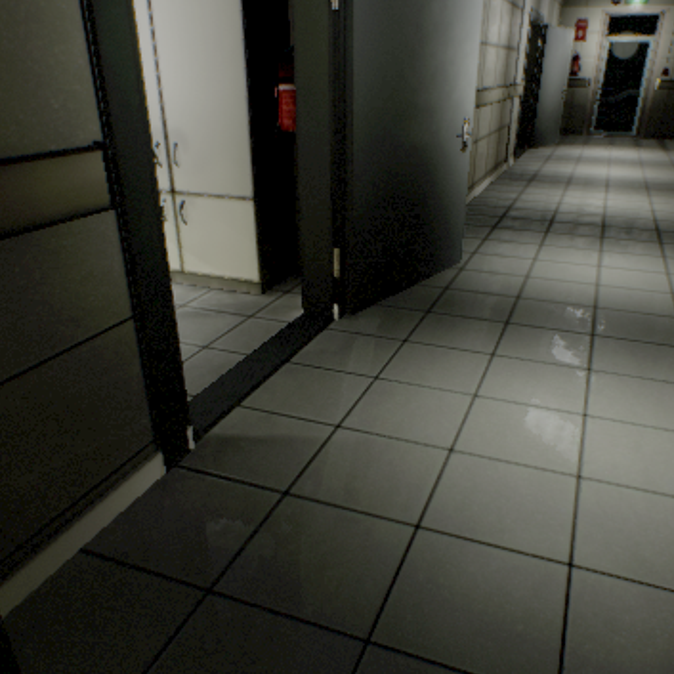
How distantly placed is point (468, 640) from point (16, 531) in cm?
131

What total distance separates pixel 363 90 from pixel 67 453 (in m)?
2.41

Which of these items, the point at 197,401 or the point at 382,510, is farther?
the point at 197,401

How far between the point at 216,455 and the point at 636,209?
6.15 metres

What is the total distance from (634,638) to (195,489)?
4.95 ft

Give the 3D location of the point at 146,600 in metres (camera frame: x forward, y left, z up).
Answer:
(1.76, 0.55, -0.78)

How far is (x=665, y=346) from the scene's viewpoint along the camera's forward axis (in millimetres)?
3394

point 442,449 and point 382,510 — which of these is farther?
point 442,449

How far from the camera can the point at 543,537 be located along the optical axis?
197 cm

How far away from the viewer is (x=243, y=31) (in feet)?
11.6

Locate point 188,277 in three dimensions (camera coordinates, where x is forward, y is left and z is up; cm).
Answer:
(439, 104, 39)

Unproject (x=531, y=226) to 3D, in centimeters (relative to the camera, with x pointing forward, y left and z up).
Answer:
(608, -194, 107)

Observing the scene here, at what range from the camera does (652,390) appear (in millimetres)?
2913

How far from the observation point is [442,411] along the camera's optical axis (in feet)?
9.01

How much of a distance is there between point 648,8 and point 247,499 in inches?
585

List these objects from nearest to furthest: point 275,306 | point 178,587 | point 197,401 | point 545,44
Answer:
1. point 178,587
2. point 197,401
3. point 275,306
4. point 545,44

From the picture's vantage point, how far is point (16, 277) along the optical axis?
165 centimetres

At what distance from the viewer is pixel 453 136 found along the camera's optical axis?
13.9 feet

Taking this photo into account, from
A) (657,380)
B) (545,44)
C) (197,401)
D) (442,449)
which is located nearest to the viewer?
(442,449)

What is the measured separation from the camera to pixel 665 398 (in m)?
2.84

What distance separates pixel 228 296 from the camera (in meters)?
4.18

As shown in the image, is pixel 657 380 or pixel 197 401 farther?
pixel 657 380

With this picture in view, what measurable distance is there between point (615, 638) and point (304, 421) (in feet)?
4.88
